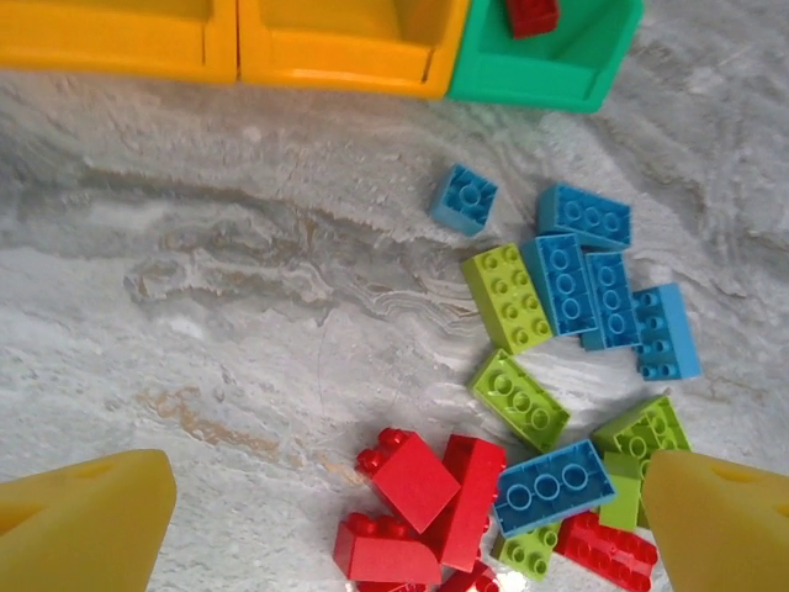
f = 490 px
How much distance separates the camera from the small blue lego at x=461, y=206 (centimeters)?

Approx. 29.2 cm.

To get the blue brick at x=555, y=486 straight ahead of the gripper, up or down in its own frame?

Down.

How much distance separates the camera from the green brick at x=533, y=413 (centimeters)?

Approx. 29.0 cm.

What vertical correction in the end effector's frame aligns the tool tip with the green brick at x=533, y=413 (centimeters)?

Down: 11.7 cm.

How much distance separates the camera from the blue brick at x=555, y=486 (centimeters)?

Approx. 26.3 cm.

